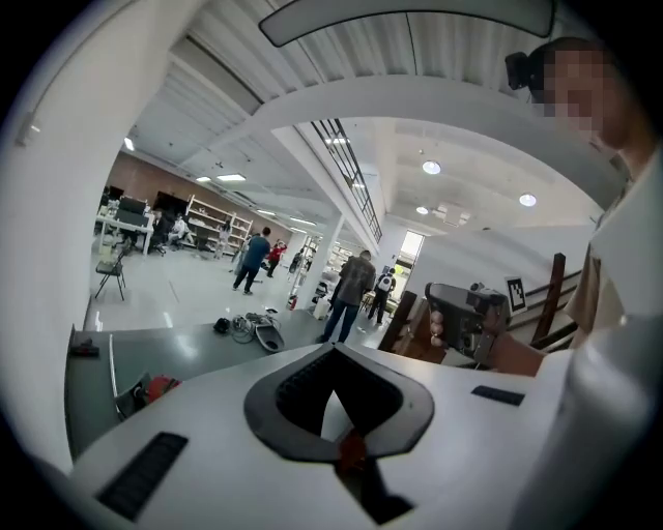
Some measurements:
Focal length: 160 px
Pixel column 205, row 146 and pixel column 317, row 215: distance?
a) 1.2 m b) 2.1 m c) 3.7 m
c
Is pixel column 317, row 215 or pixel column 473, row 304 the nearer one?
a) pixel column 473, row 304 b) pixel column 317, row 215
a
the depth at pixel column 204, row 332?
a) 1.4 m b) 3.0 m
a
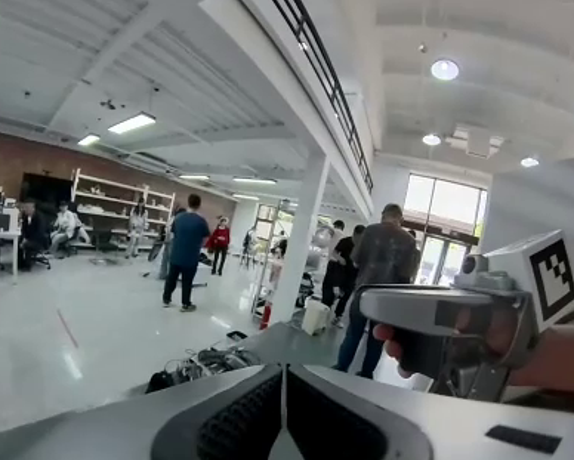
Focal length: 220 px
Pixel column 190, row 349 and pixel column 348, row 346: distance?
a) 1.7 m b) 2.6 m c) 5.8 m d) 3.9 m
a
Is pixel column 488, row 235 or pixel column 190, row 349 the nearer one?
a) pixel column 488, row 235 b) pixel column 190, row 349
a
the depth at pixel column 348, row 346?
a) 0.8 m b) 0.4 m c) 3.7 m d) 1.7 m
d
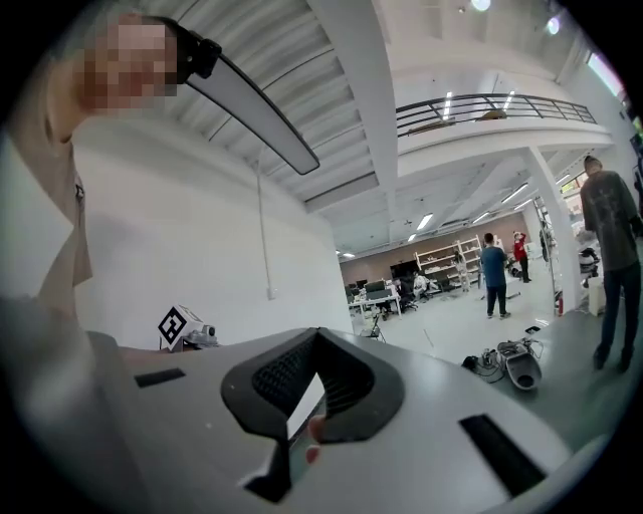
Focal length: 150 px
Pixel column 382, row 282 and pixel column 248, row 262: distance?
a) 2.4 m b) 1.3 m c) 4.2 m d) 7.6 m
c
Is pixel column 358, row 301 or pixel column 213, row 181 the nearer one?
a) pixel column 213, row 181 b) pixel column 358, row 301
a
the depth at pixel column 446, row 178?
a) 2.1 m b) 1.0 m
a
